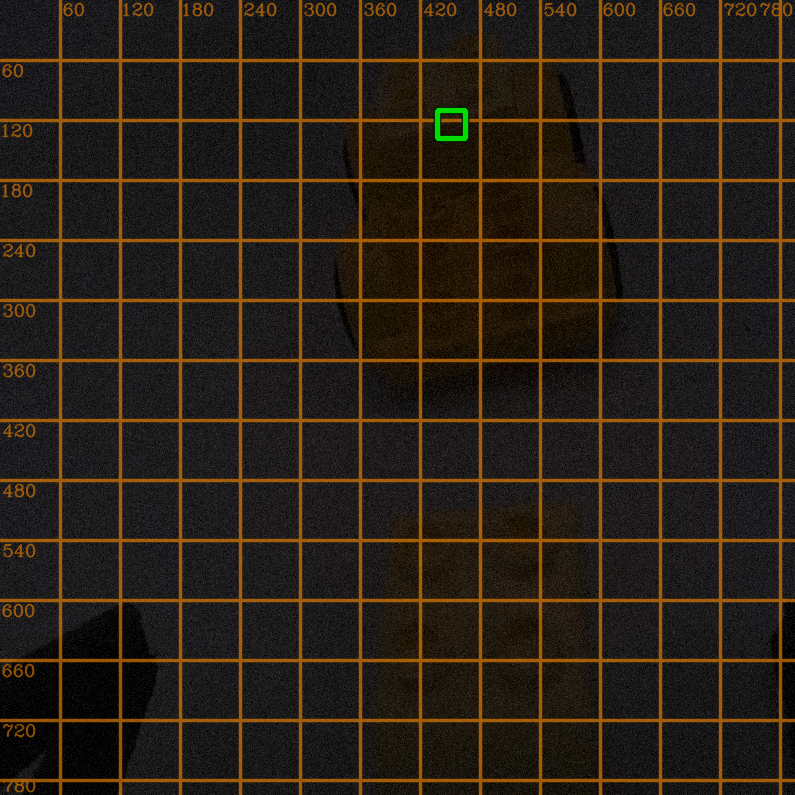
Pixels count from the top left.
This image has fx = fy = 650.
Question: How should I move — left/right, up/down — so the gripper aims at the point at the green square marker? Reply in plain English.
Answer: Before approaching the point at the green square marker, the arm must first move 0.3 cm to the left and 6.5 cm up.

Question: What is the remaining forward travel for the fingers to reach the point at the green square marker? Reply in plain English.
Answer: The along-axis distance from the fingertips to the point at the green square marker works out to 8.5 cm.

